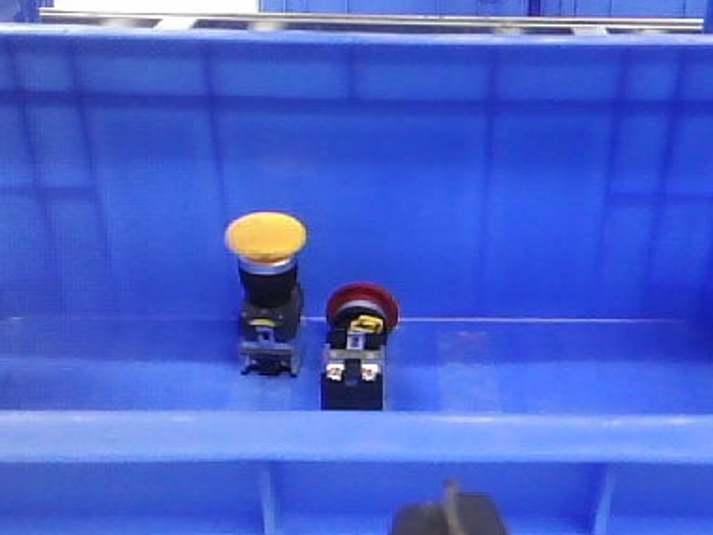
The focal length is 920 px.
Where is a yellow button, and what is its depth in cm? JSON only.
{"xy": [259, 235], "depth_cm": 42.4}
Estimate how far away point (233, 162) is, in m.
0.451
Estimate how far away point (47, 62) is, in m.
0.425
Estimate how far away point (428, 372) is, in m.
0.459
